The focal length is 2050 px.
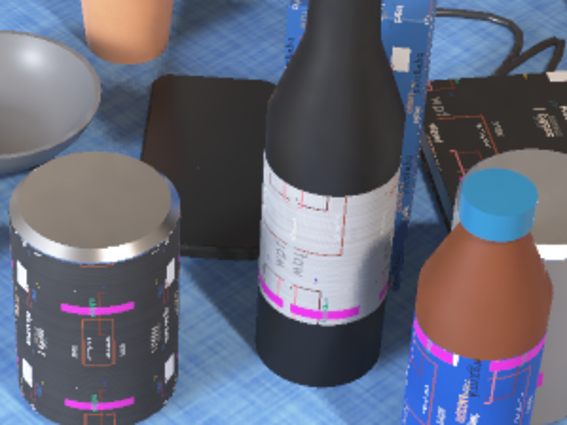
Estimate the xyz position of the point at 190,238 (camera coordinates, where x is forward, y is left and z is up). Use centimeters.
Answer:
(102.1, 4.6, -1.3)

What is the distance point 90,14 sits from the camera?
1.131 m

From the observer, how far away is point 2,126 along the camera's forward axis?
109.1cm

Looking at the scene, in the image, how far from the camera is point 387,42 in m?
0.917

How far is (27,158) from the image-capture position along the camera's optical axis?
3.388ft

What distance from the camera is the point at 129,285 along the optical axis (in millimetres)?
870

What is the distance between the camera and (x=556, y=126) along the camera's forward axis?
3.567 feet

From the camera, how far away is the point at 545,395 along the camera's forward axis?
3.034 ft

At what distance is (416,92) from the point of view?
3.057 ft

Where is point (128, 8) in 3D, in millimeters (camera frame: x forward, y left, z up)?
(1117, 84, 111)

